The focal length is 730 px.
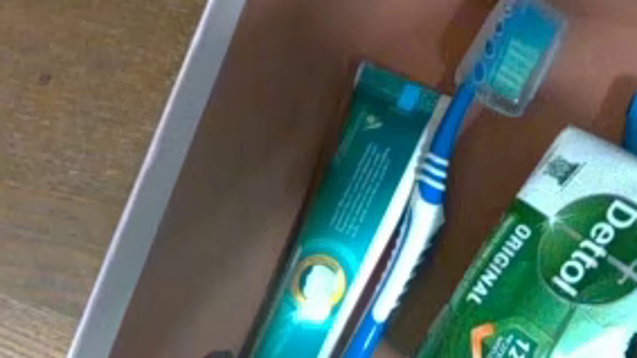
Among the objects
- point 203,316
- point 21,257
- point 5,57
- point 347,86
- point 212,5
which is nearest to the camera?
point 212,5

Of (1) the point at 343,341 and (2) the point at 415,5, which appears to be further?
(2) the point at 415,5

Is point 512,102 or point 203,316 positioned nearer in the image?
point 203,316

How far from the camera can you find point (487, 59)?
216 mm

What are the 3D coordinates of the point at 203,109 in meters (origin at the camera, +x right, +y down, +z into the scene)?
(-0.024, -0.016, 0.163)

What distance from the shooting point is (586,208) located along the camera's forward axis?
16.5 cm

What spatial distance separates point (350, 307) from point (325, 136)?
55 millimetres

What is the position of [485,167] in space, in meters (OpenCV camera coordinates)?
(0.052, -0.004, 0.223)

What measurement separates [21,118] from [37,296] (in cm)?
6.5

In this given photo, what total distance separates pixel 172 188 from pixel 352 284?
0.07 m

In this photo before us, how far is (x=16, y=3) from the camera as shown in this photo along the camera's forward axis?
0.950 feet

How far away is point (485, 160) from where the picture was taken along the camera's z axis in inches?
8.77

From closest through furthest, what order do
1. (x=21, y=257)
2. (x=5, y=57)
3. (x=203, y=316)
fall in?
(x=203, y=316) → (x=21, y=257) → (x=5, y=57)

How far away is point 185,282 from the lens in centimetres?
17.9

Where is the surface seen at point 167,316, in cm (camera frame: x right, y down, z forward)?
(-3.4, 3.1, 17.6)

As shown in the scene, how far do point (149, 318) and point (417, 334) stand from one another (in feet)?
0.28

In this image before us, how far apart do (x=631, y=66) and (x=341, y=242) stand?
0.10 metres

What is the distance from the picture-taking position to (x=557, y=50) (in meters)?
0.22

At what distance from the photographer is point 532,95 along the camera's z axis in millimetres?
222

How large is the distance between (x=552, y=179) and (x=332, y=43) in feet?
0.26

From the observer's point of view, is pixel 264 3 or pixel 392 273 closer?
pixel 264 3

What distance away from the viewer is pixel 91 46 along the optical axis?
0.903 ft

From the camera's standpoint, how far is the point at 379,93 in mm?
230
